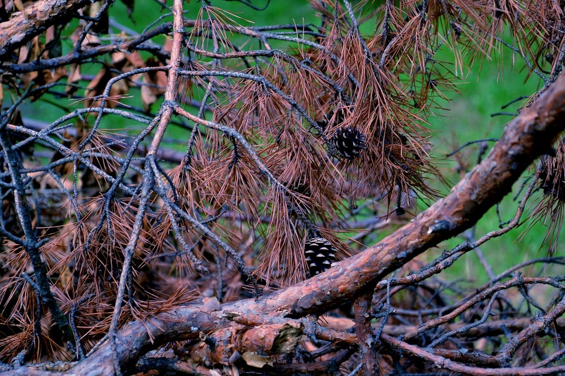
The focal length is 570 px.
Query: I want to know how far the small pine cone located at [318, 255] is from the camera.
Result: 75.5 cm
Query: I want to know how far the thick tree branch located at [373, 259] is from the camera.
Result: 66.0 cm
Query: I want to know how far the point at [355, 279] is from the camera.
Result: 67.8 cm
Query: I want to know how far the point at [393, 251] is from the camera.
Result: 64.3 cm
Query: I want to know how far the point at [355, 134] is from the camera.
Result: 79.2 cm
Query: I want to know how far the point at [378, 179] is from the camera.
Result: 86.0 cm
